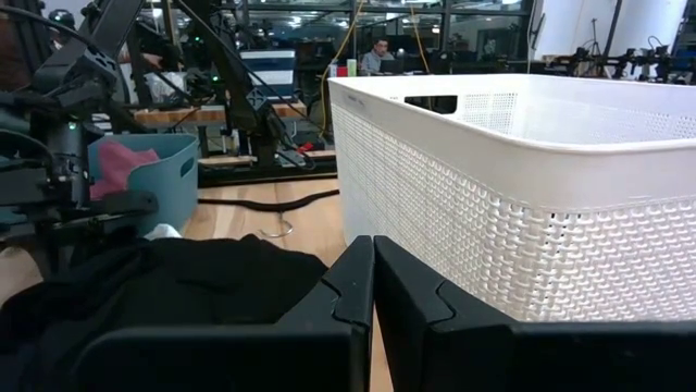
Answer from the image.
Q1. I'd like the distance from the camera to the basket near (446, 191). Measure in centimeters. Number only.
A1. 19.2

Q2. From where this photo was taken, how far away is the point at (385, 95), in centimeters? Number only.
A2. 45.7

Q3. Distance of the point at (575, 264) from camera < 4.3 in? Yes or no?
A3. no

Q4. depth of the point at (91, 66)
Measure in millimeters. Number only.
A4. 396

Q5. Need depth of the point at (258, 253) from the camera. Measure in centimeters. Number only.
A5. 39.0

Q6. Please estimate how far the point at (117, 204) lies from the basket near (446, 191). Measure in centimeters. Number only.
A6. 37.5

